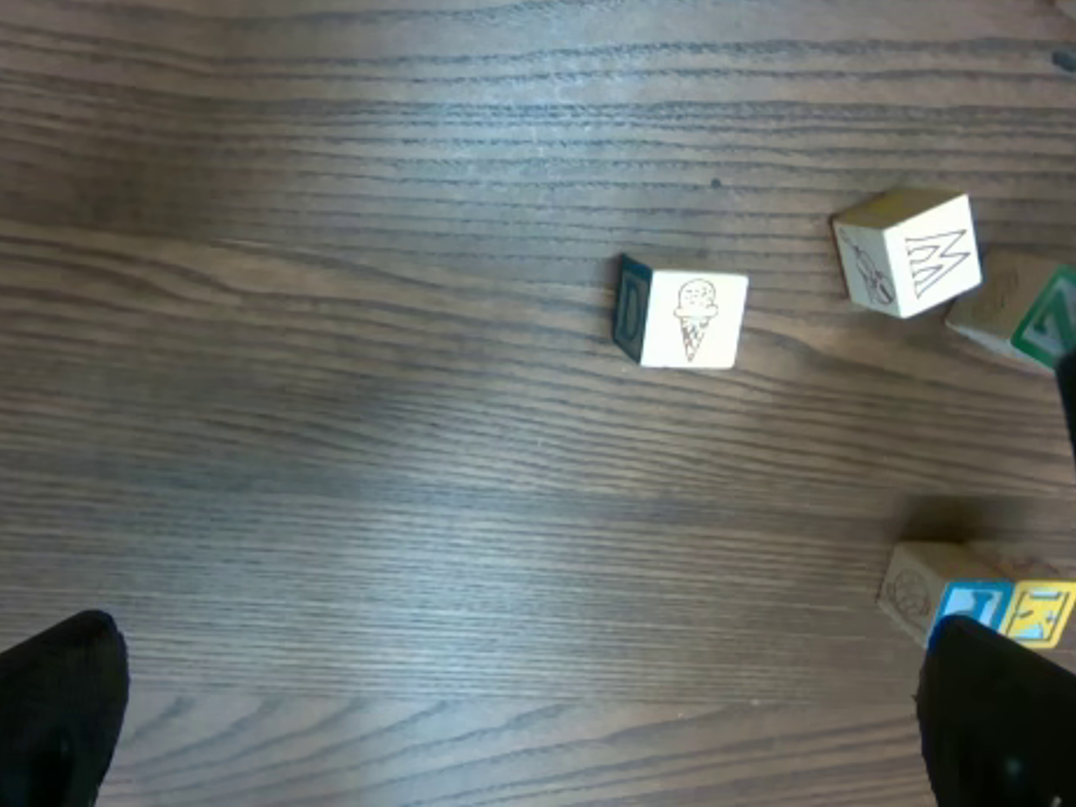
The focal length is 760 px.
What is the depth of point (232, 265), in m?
0.226
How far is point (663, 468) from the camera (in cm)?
27.4
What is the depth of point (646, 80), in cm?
23.0
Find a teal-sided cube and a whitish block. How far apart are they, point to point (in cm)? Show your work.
Teal-sided cube: pixel (1037, 307), depth ≈ 24.5 cm
Whitish block: pixel (908, 242), depth ≈ 23.0 cm
Difference in the image plane ≈ 5.4 cm
Depth difference = 24.5 − 23.0 = 1.5 cm
Total distance = √(difference in the image plane² + depth difference²) = √(5.4² + 1.5²) = 5.6 cm
